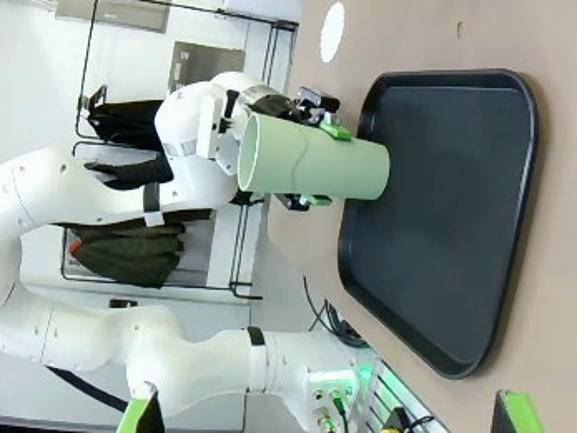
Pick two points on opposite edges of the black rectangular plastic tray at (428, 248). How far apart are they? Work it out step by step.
Physical size ≈ 26.5 cm
Opposite edges: (411, 347), (459, 71)
Size in the image = √((459 − 411)² + (347 − 71)²) = 280 px
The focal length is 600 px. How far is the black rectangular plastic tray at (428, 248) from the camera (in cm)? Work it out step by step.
Distance from the camera = focal length × physical size ÷ size in the image = 600 × 26.5 ÷ 280 = 56.8 cm
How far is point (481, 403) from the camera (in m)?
0.47
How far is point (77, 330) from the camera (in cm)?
88.2
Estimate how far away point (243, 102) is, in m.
0.72
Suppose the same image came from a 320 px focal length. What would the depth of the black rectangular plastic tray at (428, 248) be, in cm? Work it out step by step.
Distance from the camera = focal length × physical size ÷ size in the image = 320 × 26.5 ÷ 280 = 30.3 cm
